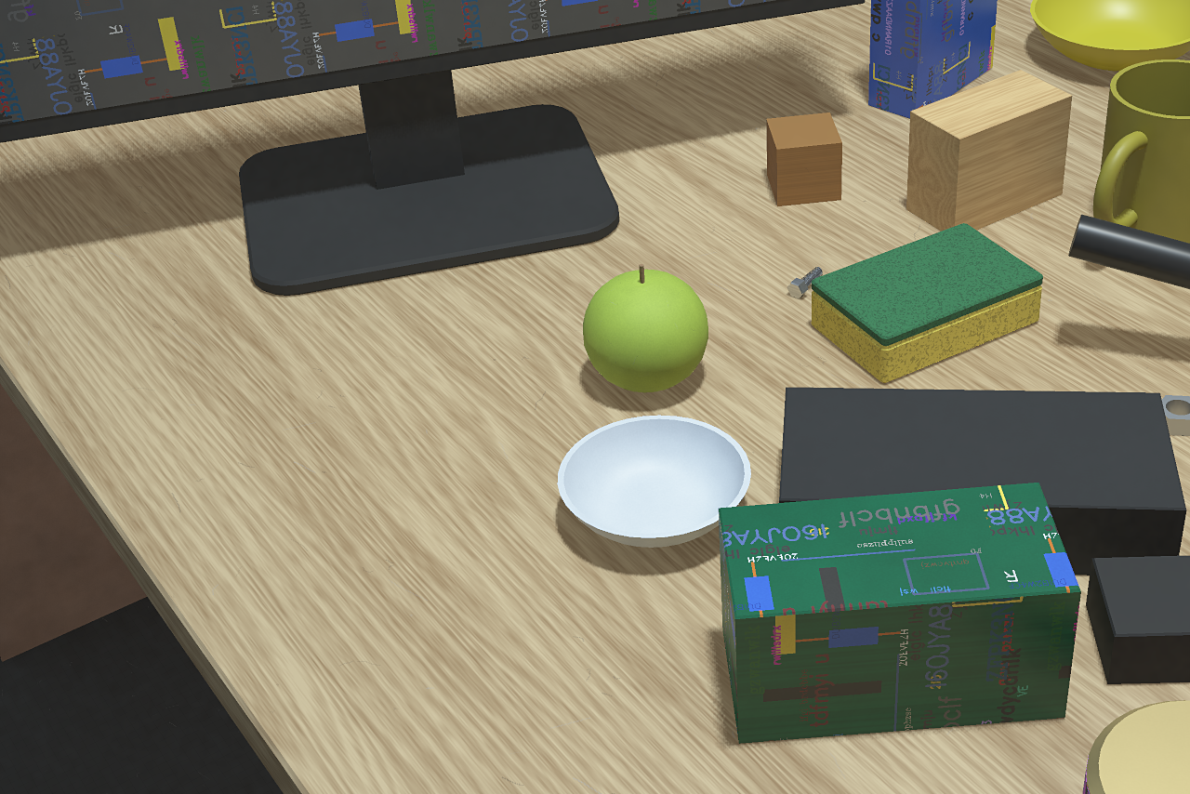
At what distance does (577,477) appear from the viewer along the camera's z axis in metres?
0.838

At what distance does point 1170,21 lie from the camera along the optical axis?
3.917ft

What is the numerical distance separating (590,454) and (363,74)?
31.2cm

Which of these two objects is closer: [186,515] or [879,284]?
[186,515]

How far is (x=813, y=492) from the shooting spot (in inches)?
30.66

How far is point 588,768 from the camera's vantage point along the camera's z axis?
0.713 m

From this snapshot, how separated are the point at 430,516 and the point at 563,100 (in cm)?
43.0

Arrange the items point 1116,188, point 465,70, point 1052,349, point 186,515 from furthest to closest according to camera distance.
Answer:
point 465,70 > point 1116,188 > point 1052,349 > point 186,515

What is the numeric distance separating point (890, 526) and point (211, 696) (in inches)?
41.27

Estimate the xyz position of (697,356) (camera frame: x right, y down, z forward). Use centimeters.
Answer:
(5.2, -2.1, 89.4)

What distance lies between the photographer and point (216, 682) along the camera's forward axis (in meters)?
0.786

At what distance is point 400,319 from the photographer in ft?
3.237

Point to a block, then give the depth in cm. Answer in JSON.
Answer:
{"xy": [987, 152], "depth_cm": 99.1}

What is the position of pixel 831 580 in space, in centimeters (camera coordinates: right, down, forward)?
(9.2, 7.2, 68.8)

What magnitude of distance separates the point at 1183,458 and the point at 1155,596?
0.444 ft

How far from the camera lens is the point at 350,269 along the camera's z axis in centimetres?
101.4

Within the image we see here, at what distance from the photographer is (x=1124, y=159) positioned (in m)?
0.937

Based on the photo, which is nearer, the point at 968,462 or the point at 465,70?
the point at 968,462
